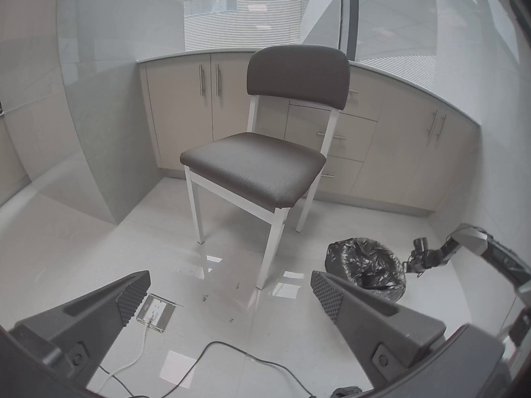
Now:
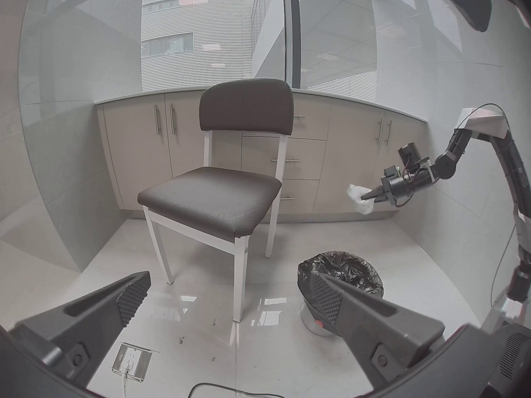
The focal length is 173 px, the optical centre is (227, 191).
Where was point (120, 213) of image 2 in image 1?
[158, 171]
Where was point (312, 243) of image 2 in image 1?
[344, 225]
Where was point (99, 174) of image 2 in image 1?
[140, 133]
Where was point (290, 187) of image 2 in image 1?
[332, 164]
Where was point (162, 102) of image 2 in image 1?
[208, 62]
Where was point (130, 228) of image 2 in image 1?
[166, 187]
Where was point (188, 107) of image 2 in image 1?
[234, 69]
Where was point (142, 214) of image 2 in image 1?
[181, 173]
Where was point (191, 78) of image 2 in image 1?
[237, 39]
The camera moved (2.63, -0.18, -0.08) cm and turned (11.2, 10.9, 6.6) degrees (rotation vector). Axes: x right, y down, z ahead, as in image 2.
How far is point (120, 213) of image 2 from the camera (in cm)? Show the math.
In image 1: (158, 171)
Lens distortion: too large to triangulate
Depth by eye ≈ 105.0 cm
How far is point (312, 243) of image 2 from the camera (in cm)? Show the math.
In image 1: (344, 225)
Lens distortion: too large to triangulate
Depth by eye ≈ 91.5 cm
